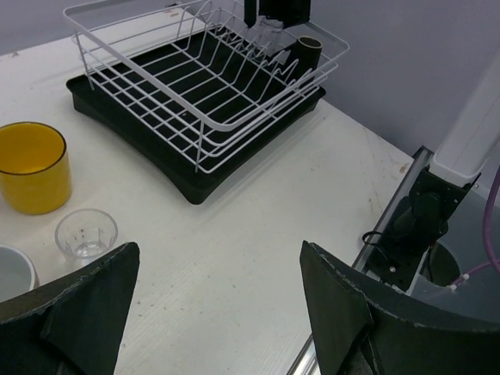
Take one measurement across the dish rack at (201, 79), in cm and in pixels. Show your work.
True size ≈ 48.4 cm
Edge pixels: (71, 92), (324, 92)
Size in pixels = 324 − 71 = 253 px
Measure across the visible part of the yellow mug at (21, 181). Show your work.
True size ≈ 10.9 cm
Edge pixels: (9, 125), (29, 213)
Size in pixels = √((29 − 9)² + (213 − 125)²) = 90 px
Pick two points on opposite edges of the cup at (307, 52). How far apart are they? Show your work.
True size ≈ 7.7 cm
Edge pixels: (284, 65), (322, 45)
Size in pixels = √((322 − 284)² + (65 − 45)²) = 43 px
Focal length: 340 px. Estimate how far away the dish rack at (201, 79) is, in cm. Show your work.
Depth = focal length × true size / size in pixels = 340 × 48.4 / 253 = 65.0 cm
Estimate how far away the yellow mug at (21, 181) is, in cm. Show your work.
Depth = focal length × true size / size in pixels = 340 × 10.9 / 90 = 41.2 cm
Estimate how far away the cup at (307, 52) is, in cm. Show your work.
Depth = focal length × true size / size in pixels = 340 × 7.7 / 43 = 60.9 cm
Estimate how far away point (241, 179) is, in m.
0.56
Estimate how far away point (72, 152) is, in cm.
50.5
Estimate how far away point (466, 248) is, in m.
0.59
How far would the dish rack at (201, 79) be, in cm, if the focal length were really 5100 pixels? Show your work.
Depth = focal length × true size / size in pixels = 5100 × 48.4 / 253 = 975.7 cm
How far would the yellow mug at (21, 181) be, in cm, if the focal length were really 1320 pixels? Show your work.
Depth = focal length × true size / size in pixels = 1320 × 10.9 / 90 = 159.9 cm
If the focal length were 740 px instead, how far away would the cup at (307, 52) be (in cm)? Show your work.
Depth = focal length × true size / size in pixels = 740 × 7.7 / 43 = 132.5 cm
